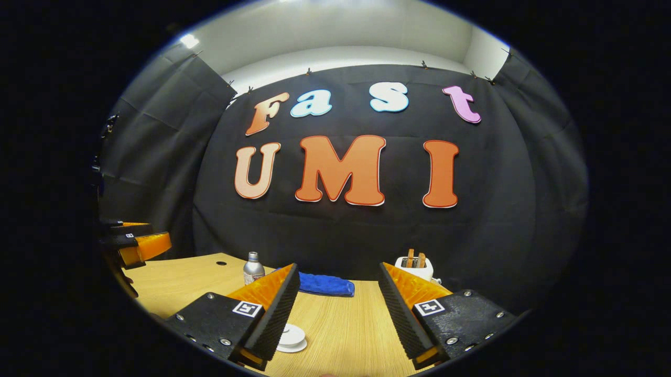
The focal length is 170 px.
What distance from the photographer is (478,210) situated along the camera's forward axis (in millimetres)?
465

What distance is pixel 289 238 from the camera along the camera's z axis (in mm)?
669

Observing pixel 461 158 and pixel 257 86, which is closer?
pixel 461 158

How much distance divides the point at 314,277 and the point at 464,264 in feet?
2.026

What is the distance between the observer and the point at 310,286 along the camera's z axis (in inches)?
20.27

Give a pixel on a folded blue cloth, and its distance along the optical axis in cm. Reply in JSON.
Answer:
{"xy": [325, 284], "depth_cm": 53.9}

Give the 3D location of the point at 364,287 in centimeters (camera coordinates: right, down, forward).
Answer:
(10.7, 42.2, 55.4)

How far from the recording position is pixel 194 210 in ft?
2.456

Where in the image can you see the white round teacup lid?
(291, 336)

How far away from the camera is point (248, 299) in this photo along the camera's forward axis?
0.236 ft

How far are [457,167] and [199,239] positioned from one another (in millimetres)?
1370

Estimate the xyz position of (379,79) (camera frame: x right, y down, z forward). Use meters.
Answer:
(0.243, -0.726, 0.718)

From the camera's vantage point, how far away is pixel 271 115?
0.818 m

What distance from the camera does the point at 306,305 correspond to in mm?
401

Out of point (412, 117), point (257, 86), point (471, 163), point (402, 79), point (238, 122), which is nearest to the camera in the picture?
point (471, 163)

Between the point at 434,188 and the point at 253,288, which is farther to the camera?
the point at 434,188

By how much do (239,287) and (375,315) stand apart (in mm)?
461

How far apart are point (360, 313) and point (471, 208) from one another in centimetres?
55.6

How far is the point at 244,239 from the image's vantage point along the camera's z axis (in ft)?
2.297
